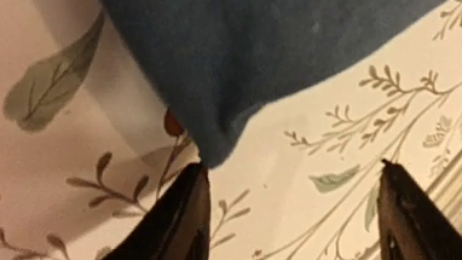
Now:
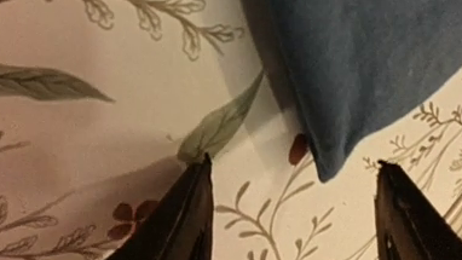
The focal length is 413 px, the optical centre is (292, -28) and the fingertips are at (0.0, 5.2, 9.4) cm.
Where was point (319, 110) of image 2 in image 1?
[152, 70]
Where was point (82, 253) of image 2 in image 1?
out of view
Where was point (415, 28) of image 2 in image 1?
out of view
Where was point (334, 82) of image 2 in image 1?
[169, 34]
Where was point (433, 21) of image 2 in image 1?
out of view
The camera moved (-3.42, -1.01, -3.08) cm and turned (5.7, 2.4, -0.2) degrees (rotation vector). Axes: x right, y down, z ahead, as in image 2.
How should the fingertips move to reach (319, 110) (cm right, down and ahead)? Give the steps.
Same point in image 1: (152, 70)
Lens distortion: large, but it mostly cancels out here
Corrected for the turn = (152, 70) rotated by (-5.7, -2.4, 0.2) degrees = (127, 116)
Parallax in x = 127 - 319 = -192 px
Pixels from centre = 127 - 292 = -165 px
Depth = (focal length * move right - pixels from centre * move ahead) / parallax = (413 * (-3.42) - (-165) * (-3.08)) / (-192) = (-1412.46 - 508.2) / (-192) = -1920.66 / (-192) = 10.0 cm
Right of the camera ≈ 0.7 cm
Down from the camera ≈ 3.5 cm
From the fingertips = (right, down, depth) - fingertips = (0.7, 3.5, 10.0) - (0.0, 5.2, 9.4) = (0.7, -1.7, 0.6) cm
Would closing now pinch that exact spot? maybe
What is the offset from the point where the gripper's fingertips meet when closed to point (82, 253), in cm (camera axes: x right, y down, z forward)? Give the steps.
Same point in image 1: out of view, so can't triangulate
Depth ≈ 7.8 cm
Right of the camera ≈ -5.3 cm
Down from the camera ≈ 7.0 cm
From the fingertips = (right, down, depth) - fingertips = (-5.3, 7.0, 7.8) - (0.0, 5.2, 9.4) = (-5.3, 1.8, -1.6) cm
Would closing now pinch that exact spot? no
